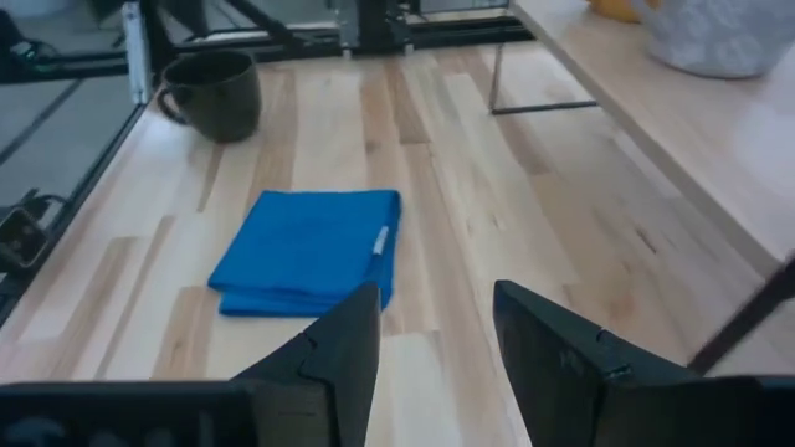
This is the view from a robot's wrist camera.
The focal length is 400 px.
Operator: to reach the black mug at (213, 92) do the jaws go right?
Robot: No
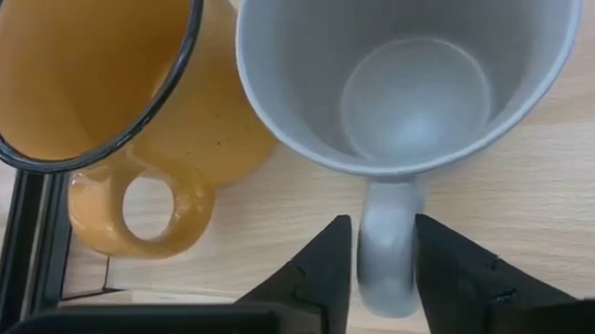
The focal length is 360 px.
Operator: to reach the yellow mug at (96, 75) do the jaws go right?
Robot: No
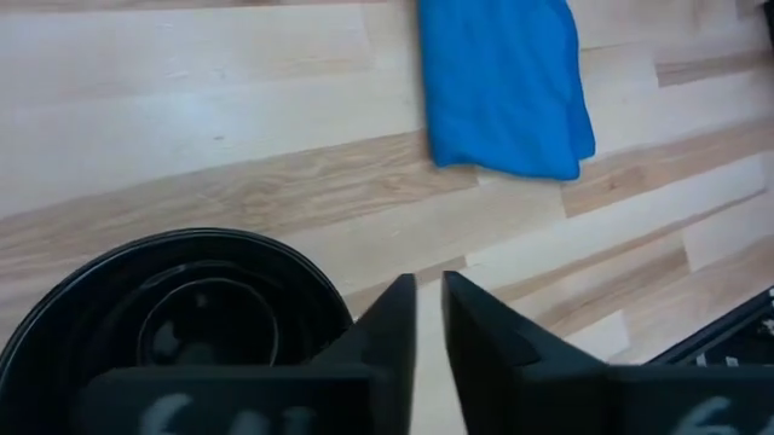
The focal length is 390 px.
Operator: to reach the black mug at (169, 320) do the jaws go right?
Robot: No
